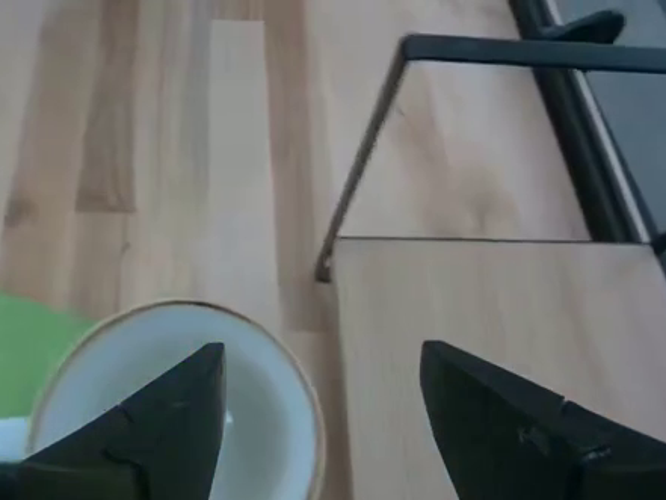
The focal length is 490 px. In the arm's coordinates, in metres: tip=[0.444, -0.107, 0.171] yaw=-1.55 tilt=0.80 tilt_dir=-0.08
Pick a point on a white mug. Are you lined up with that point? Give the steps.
White mug: pixel (266, 484)
Going straight down, the gripper lands at: (288, 405)
Offset right in the picture ~ -0.006 m
Offset up in the picture ~ -0.025 m
Picture right, in the arm's axes = (cos(yaw), sin(yaw)) = (cos(-1.55), sin(-1.55)) = (0.021, -1.000)
Picture up, in the arm's axes = (-sin(yaw), cos(yaw)) = (1.000, 0.021)
Move = offset right * picture right + offset up * picture up = -0.006 * (0.021, -1.000) + (-0.025) * (1.000, 0.021) = (-0.025, 0.005) m
New position = tip + move = (0.444, -0.107) + (-0.025, 0.005) = (0.419, -0.102) m
Length of the move = sqrt((-0.025)**2 + 0.005**2) = 0.025 m
Lined up (within 0.02 m)? 0.025 >= 0.02, so no
